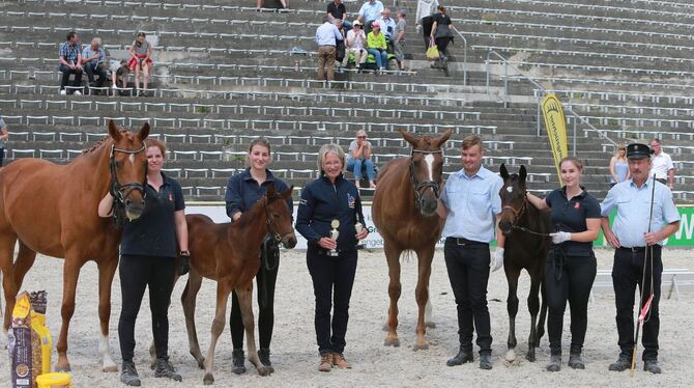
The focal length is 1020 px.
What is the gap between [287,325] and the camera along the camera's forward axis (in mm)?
11242

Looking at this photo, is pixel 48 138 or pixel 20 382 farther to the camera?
pixel 48 138

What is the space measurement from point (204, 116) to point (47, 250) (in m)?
13.0

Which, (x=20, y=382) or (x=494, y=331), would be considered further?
(x=494, y=331)

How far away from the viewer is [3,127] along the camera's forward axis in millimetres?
18656

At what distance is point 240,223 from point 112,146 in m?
1.23

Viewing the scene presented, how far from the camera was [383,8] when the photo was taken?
27297 mm

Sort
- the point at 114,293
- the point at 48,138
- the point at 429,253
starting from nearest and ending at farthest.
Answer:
1. the point at 429,253
2. the point at 114,293
3. the point at 48,138

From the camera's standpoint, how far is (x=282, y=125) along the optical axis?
22.4 meters

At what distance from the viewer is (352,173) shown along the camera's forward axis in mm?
20812

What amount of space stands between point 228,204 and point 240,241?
0.52 m

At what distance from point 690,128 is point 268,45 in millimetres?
11194

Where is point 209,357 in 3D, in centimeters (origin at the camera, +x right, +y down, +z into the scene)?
(-113, 135, 839)

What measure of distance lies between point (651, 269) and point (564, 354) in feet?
4.84

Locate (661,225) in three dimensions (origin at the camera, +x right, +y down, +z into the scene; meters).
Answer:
(2.77, 0.28, 8.96)

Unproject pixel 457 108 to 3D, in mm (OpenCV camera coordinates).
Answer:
(2680, -2076, 24672)

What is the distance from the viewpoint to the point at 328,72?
24.5m

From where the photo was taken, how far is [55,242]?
29.9 feet

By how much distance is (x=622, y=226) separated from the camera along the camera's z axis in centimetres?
901

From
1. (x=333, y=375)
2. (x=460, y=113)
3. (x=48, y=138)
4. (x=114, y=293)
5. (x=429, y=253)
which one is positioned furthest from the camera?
(x=460, y=113)

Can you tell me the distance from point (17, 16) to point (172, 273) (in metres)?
18.0

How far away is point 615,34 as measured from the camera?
30594 millimetres

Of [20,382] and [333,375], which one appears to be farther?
[333,375]
